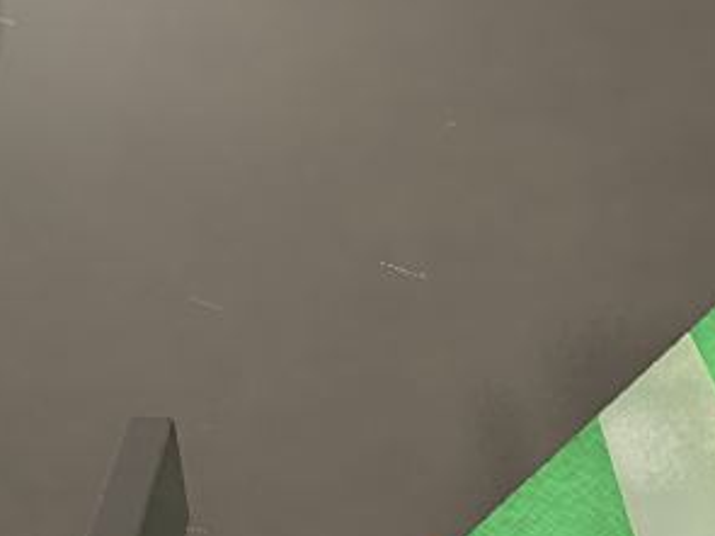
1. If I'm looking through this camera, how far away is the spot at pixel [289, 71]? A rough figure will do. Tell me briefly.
Maybe 27 cm.
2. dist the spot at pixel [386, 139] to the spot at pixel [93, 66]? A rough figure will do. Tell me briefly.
About 9 cm, straight-line.
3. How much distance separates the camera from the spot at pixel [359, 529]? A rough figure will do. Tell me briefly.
Depth: 37 cm.
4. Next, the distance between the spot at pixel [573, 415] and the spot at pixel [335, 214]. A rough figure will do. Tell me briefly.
Roughly 12 cm.
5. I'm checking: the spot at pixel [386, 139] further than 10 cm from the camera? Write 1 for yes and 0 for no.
1
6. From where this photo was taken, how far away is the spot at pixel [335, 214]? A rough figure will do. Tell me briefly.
Close to 29 cm.
